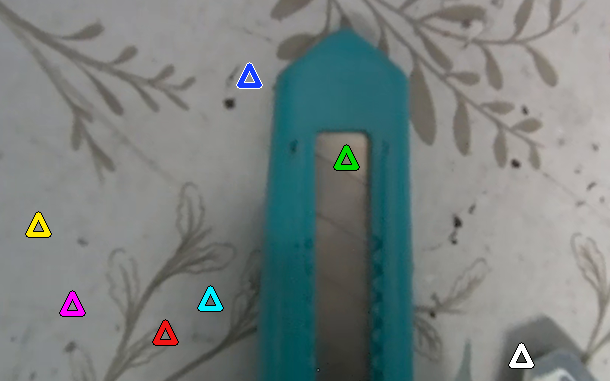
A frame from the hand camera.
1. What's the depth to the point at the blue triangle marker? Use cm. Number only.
9.7
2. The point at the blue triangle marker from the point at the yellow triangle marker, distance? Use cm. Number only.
4.5
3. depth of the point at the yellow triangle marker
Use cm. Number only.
9.6
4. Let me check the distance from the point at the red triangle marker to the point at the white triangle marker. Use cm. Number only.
7.2
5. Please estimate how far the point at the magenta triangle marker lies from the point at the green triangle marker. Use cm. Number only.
5.5
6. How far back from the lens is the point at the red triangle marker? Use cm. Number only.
9.8
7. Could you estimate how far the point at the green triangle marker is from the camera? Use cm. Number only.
8.8
